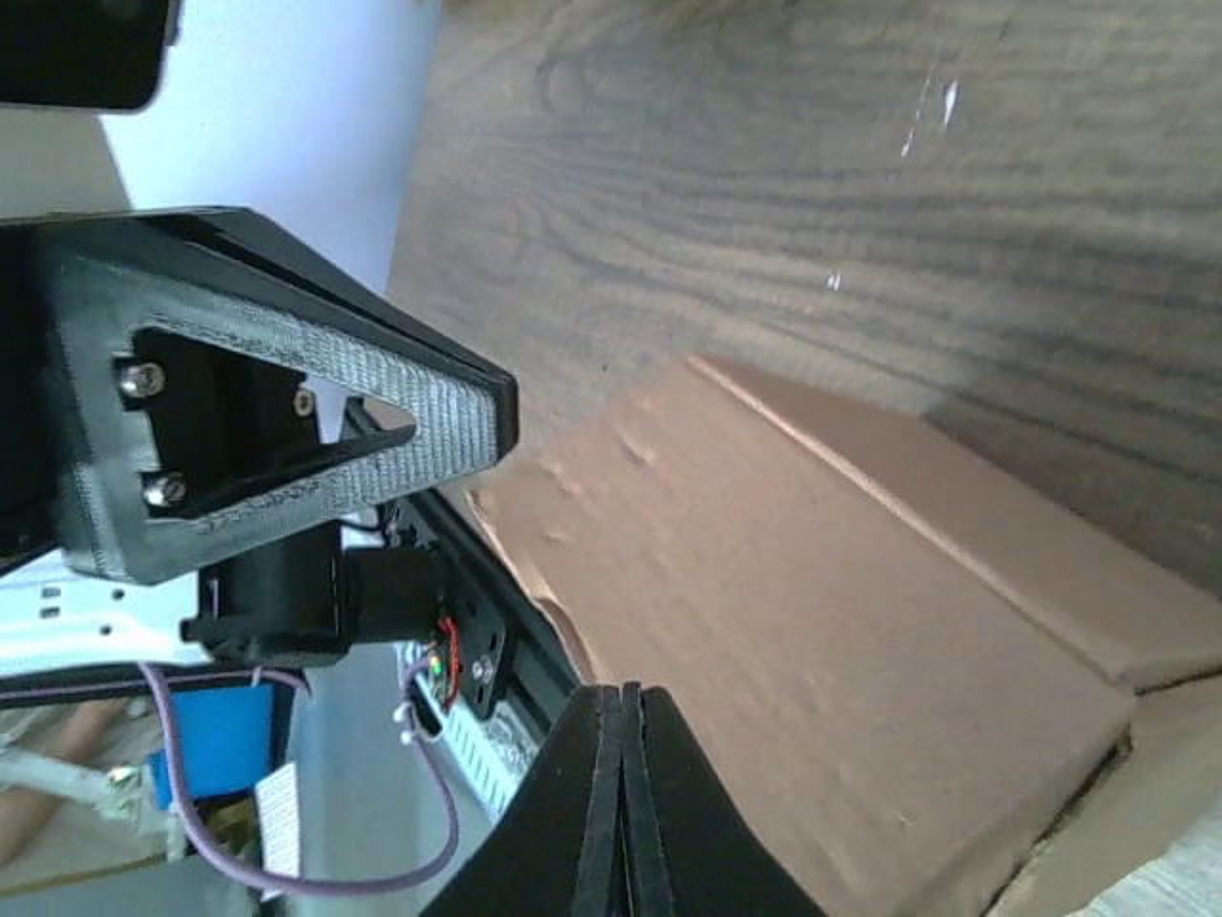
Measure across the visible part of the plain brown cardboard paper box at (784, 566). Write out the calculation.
Actual size ≈ 10.6 cm
Opposite edges: (598, 418), (1074, 798)
Size in the image = √((1074 − 598)² + (798 − 418)²) = 609 px
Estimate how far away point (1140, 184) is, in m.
0.186
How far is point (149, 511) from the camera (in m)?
0.138
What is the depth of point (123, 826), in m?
1.257
